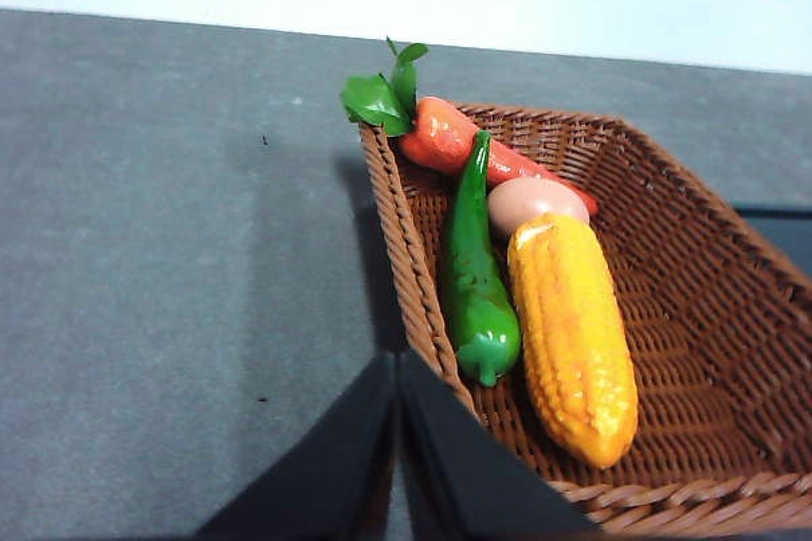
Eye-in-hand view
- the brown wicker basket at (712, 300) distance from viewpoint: 12.6 inches
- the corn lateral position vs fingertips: right: 2.7 inches
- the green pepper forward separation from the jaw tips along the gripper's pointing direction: 6.3 inches
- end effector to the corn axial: 4.3 inches
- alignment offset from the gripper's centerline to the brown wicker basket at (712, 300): right: 6.4 inches, down: 3.2 inches
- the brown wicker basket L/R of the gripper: right
